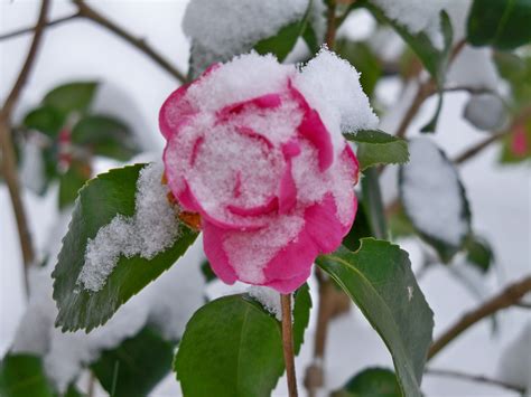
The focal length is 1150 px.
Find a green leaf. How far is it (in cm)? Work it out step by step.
Position in the image: (126, 270)
Opposite edges: (81, 328), (132, 167)
Size in pixels = √((132 − 81)² + (328 − 167)²) = 169 px
Real size ≈ 5.2 cm
Distance from the camera = focal length × real size / size in pixels = 1150 × 5.2 / 169 = 35.4 cm
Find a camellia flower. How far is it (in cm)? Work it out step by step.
Position in the image: (267, 163)
Opposite edges: (258, 284), (271, 56)
Size in pixels = √((271 − 258)² + (284 − 56)²) = 228 px
Real size ≈ 6.2 cm
Distance from the camera = focal length × real size / size in pixels = 1150 × 6.2 / 228 = 31.3 cm
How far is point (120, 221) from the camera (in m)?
0.352
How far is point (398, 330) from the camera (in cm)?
35.4
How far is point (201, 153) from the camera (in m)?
0.311
